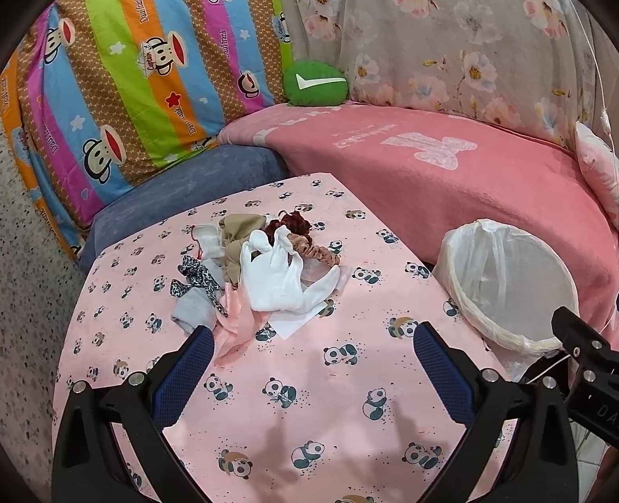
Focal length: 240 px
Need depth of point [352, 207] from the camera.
Point [352, 207] is at a depth of 43.5 cm.
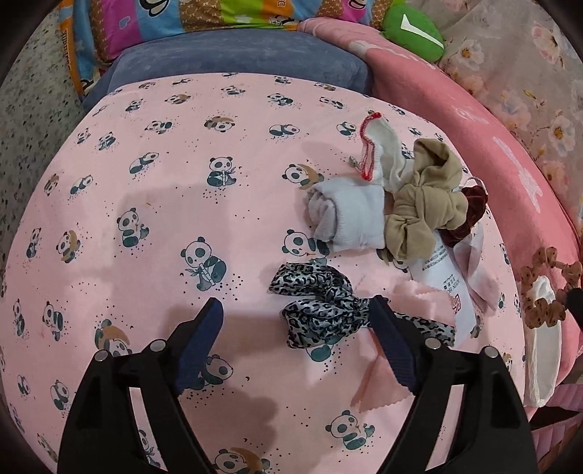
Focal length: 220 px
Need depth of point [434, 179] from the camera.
Point [434, 179] is at a depth of 13.9 cm.
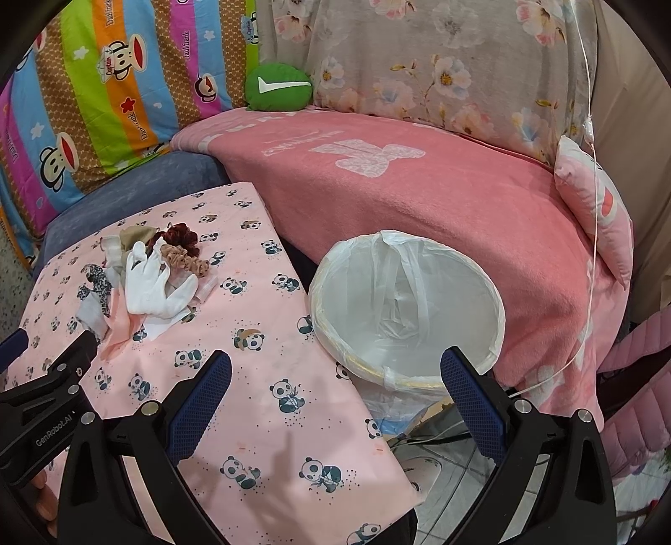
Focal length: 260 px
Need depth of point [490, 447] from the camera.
Point [490, 447] is at a depth of 6.1 cm.
